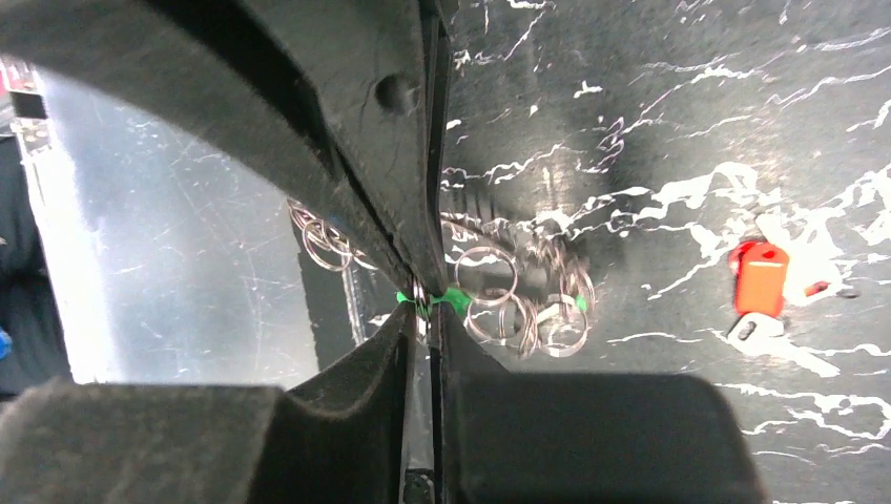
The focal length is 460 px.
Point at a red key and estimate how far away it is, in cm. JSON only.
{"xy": [759, 284], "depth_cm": 24.9}
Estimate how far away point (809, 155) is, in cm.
23.5
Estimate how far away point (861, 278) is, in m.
0.235
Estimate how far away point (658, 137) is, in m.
0.265
